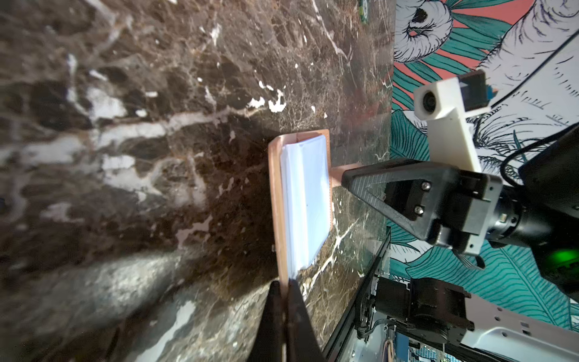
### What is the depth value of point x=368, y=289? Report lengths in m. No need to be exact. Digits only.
0.39

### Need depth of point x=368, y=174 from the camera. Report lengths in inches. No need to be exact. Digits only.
7

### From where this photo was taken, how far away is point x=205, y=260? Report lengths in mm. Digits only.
103

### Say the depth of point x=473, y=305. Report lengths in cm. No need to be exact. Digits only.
33

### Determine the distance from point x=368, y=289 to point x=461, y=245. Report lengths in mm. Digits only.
269

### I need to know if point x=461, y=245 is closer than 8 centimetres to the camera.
No.

